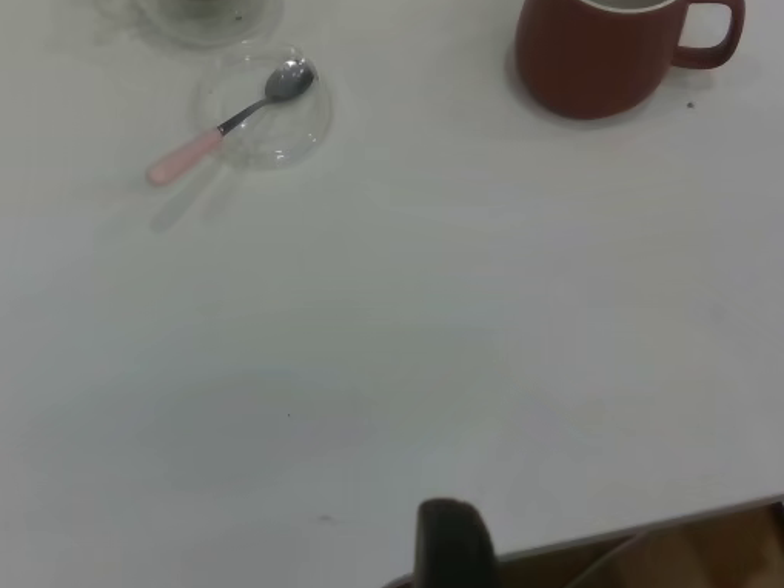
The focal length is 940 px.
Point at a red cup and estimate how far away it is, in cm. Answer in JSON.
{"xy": [599, 48], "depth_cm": 52.2}
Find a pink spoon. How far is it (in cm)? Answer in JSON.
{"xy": [217, 133], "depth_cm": 58.0}
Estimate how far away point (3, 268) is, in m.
0.55
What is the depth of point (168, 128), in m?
0.58
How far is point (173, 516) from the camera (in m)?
0.48
